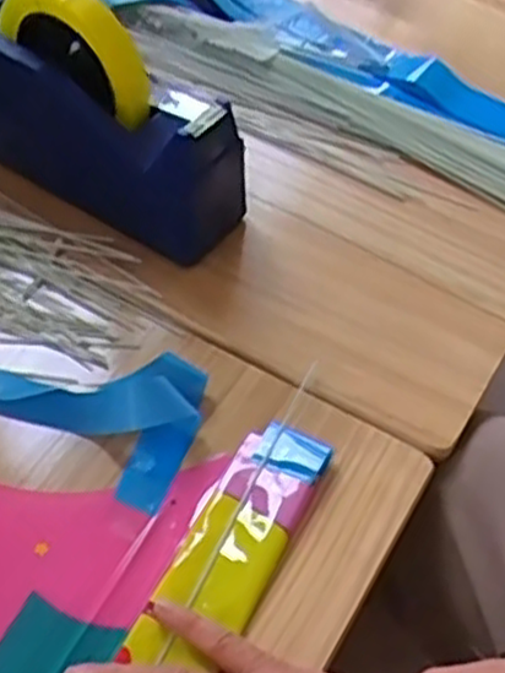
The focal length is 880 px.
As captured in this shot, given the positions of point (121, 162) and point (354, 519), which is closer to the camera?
point (354, 519)

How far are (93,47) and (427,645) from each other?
42.5 centimetres

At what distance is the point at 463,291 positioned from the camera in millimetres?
588

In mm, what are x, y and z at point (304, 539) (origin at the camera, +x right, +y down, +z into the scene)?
(28, 111, 471)

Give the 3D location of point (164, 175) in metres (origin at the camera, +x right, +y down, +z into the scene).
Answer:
(-0.052, -0.096, 0.540)

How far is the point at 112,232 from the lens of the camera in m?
0.59

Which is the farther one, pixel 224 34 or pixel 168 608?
pixel 224 34

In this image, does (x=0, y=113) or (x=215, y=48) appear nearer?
(x=0, y=113)

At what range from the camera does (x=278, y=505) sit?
476mm

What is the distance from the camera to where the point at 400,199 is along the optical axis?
0.64 m

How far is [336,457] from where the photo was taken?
50.8 cm

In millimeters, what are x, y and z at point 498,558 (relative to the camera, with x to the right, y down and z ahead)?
(137, 123, 479)

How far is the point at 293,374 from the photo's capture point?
1.782ft

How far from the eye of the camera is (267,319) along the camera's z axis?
56.5cm

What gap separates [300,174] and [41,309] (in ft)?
0.72

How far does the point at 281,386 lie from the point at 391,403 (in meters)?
0.07

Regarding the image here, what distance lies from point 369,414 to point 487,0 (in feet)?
1.52

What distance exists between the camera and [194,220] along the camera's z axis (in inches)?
21.88

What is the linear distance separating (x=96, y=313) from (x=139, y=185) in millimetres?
84

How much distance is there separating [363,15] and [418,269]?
1.056 feet

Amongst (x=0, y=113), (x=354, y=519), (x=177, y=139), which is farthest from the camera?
(x=0, y=113)

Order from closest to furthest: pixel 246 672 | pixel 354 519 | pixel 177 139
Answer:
pixel 246 672, pixel 354 519, pixel 177 139

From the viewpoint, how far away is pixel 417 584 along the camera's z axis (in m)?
0.54
